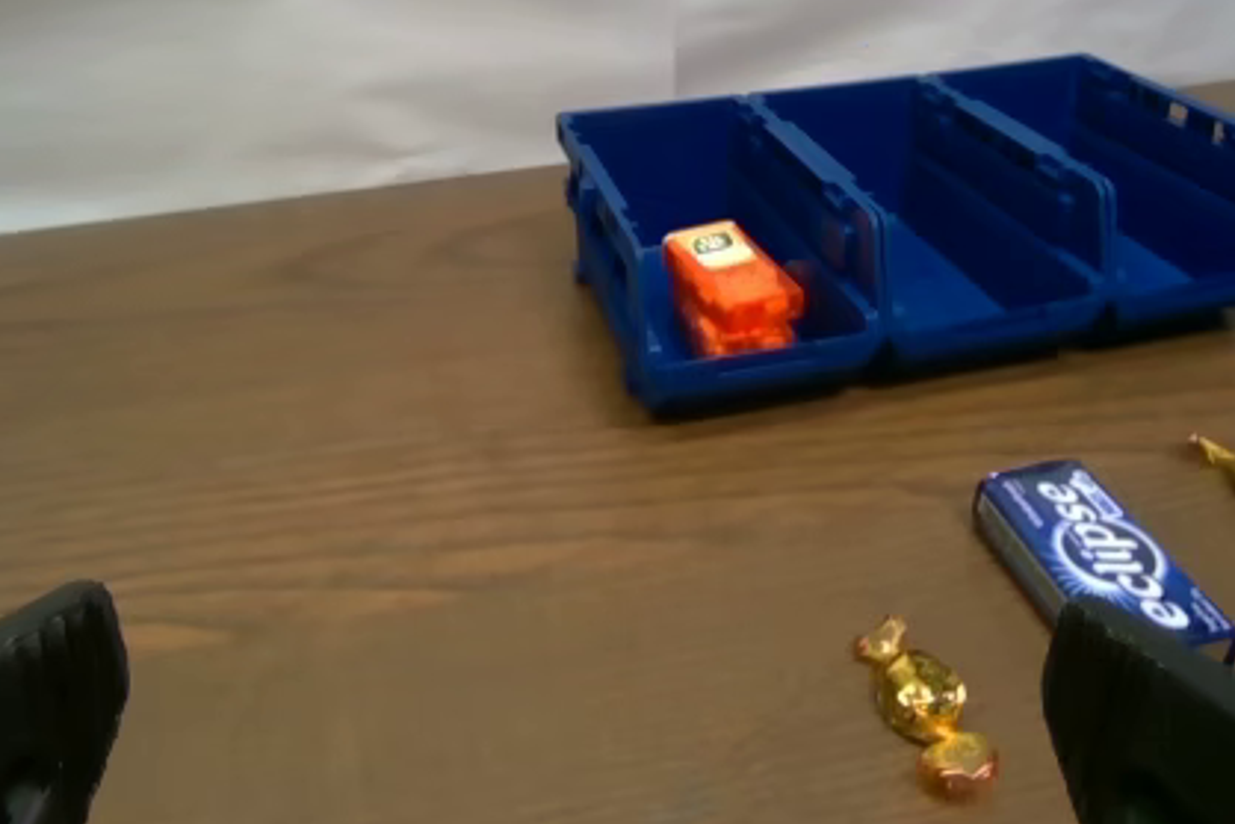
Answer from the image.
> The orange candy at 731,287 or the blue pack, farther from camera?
orange candy
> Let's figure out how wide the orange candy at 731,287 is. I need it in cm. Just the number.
4.8
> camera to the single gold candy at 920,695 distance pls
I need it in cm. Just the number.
26.9
